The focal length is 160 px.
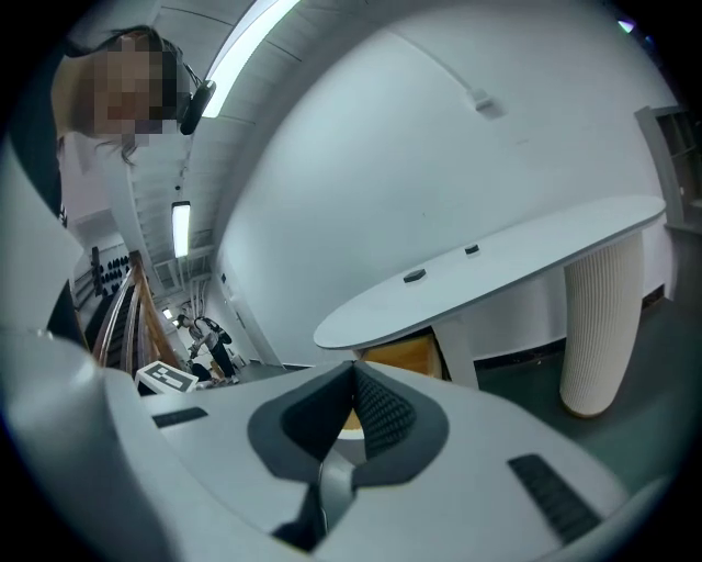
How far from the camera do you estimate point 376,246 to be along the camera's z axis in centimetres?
97.4

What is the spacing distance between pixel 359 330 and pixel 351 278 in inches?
30.13

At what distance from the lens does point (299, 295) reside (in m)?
1.545

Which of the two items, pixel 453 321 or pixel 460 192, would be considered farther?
pixel 460 192

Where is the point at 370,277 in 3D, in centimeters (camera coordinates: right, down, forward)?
(11.0, -0.7, 106.5)

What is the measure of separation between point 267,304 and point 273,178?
4.924 feet

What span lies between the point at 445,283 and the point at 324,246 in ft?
3.114

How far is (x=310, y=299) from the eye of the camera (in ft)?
4.806

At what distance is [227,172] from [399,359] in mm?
2777

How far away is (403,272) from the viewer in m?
0.866

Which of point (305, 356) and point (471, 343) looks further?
point (305, 356)

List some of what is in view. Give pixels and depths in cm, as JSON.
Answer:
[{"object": "drawer", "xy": [400, 357], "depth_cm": 49.0}]

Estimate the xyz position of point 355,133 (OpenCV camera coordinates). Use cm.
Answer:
(1.7, -86.6, 80.7)

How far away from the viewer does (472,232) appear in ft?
2.231

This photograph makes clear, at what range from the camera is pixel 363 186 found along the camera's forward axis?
2.941 feet

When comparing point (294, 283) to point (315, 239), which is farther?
point (294, 283)

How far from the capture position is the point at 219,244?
2.479 m

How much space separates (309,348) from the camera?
1.770 meters
